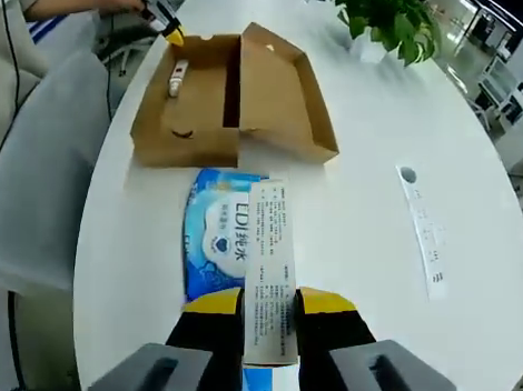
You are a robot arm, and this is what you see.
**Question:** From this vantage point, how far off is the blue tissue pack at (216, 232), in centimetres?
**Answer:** 27.4 cm

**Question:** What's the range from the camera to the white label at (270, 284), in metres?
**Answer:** 0.115 m

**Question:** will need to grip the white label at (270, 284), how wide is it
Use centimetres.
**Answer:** 2.6 cm

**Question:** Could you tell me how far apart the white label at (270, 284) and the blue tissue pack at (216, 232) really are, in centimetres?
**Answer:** 17.2 cm

